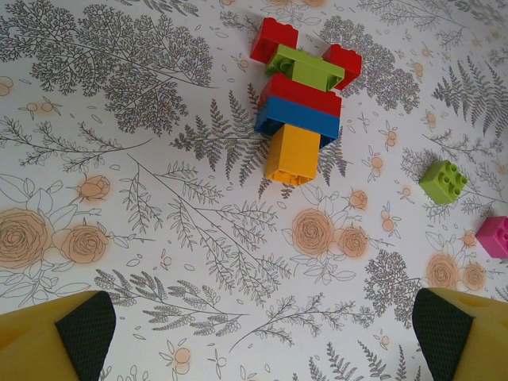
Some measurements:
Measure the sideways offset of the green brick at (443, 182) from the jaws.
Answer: right by 178 mm
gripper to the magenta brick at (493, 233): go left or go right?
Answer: right
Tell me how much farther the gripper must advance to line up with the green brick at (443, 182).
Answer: ~202 mm
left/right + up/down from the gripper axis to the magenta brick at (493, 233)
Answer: right by 237 mm, down by 102 mm
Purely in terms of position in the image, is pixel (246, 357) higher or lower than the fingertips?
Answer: lower
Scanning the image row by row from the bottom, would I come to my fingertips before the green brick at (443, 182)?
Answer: yes
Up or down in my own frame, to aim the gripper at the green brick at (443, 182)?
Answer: down
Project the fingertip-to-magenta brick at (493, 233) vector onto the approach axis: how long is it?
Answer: ~191 mm
